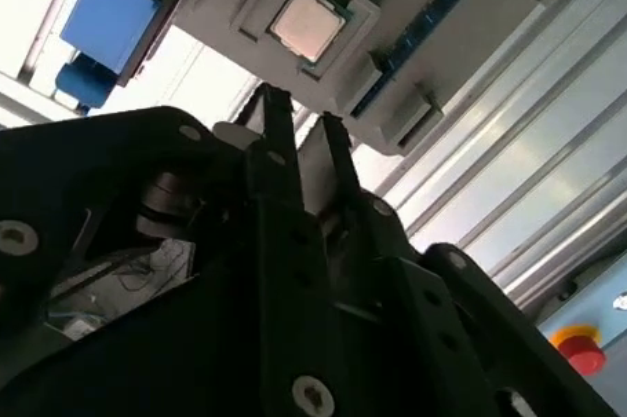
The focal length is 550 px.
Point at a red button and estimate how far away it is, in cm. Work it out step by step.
Pixel: (586, 358)
Endpoints: (569, 337), (599, 370)
Size in the image = √((599 − 569)² + (370 − 337)²) = 45 px
Actual size ≈ 3.0 cm
Distance from the camera = focal length × actual size ÷ size in the image = 550 × 3.0 ÷ 45 = 36.7 cm
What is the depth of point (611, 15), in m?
0.313
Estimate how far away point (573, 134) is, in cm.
35.4
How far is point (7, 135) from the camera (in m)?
0.087
